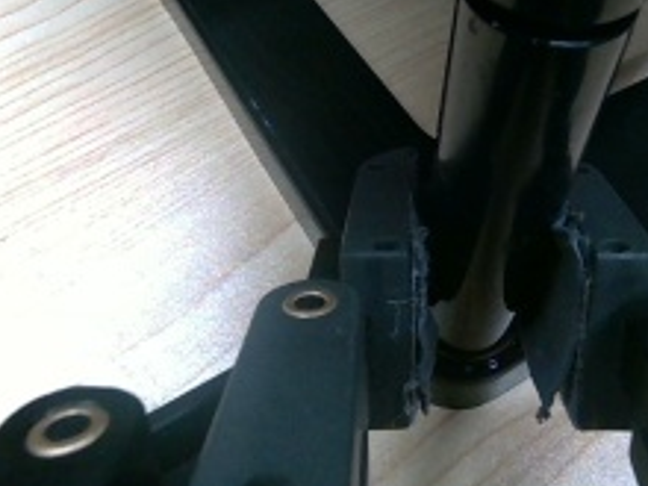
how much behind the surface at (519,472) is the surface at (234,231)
That's about 0.029m.
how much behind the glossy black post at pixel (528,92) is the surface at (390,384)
That's about 0.022m.
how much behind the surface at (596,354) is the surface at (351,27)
That's about 0.090m.
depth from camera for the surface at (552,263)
The depth is 0.081m.
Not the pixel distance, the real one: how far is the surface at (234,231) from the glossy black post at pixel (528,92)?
It comes to 0.082m.
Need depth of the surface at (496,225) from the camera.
It's roughly 0.077m from the lens.
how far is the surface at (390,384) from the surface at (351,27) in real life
About 0.110m apart.
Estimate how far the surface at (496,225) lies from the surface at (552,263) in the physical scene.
Approximately 0.011m.
